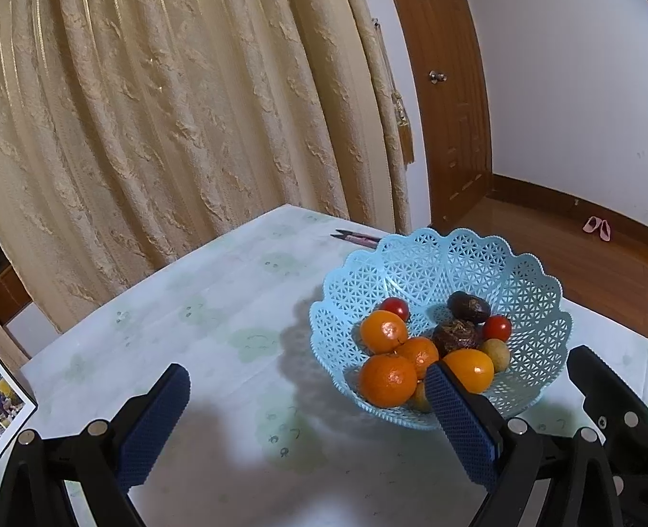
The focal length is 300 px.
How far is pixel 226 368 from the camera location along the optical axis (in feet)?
0.902

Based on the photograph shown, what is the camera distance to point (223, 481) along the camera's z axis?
0.172 m

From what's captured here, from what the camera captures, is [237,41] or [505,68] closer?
[237,41]

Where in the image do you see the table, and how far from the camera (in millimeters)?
[224,310], 355 millimeters

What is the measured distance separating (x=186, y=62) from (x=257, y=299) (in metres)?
0.649

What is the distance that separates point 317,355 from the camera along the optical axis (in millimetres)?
195

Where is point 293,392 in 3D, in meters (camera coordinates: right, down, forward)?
(-0.025, 0.112, 0.237)

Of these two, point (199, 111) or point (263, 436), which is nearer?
point (263, 436)

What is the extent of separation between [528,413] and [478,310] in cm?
10.0

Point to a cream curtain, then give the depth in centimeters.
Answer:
[157, 123], 55.3 centimeters

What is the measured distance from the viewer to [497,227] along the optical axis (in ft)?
5.765

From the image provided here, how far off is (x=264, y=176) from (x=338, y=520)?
2.648 ft

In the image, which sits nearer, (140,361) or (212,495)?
(212,495)

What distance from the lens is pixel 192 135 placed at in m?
0.557

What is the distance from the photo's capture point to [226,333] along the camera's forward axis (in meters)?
0.319

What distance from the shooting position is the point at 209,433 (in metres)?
0.212

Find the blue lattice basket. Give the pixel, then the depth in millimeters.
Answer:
(442, 262), 295 millimeters

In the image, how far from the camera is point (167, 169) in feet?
2.059

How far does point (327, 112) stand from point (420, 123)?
68.3 centimetres

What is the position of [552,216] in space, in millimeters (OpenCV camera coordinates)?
(1757, -390, 1738)
